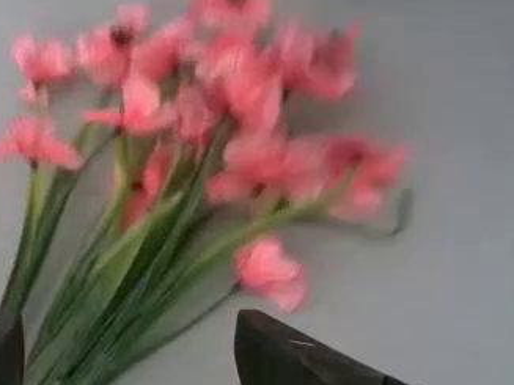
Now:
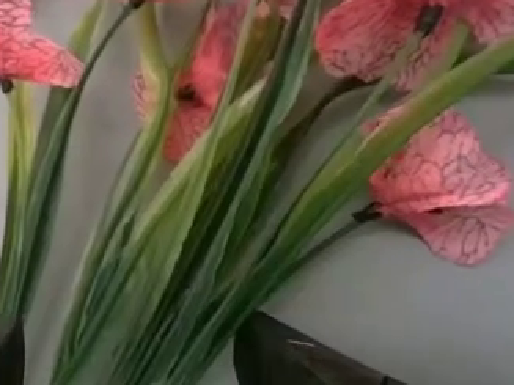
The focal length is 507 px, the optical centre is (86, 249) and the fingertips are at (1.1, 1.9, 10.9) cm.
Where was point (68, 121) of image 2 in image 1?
[68, 192]
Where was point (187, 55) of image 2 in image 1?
[141, 165]
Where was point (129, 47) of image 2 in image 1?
[109, 156]
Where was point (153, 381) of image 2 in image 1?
[98, 353]
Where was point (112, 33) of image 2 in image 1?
[101, 148]
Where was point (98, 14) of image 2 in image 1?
[91, 126]
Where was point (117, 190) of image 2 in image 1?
[89, 238]
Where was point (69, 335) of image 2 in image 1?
[51, 317]
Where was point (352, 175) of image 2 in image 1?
[218, 257]
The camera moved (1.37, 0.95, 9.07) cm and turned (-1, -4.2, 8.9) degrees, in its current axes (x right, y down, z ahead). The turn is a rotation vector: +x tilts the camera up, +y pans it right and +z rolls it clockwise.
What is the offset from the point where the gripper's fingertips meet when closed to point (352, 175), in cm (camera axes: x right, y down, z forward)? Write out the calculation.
Same point in image 1: (218, 257)
Lens distortion: small
With the camera's turn undone = (218, 257) rotated by (1, 4.2, -8.9) degrees = (257, 224)
Shift in x = 257 − 352 = -95 px
Pixels from centre = 257 − 86 = 171 px
Depth = (focal length × move right − pixels from centre × move ahead) / shift = (507 × 1.37 − 171 × 9.07) / (-95) = (694.59 − 1550.97) / (-95) = -856.38 / (-95) = 9.0 cm
Right of the camera = (x − centre x) × depth / focal length = (352 − 86) × 9.0 / 507 = 4.7 cm
Down from the camera = (y − centre y) × depth / focal length = (175 − 249) × 9.0 / 507 = -1.3 cm
Offset = (right, down, depth) − fingertips = (4.7, -1.3, 9.0) − (1.1, 1.9, 10.9) = (3.6, -3.2, -1.9) cm
Is that point where the fingertips would close? no
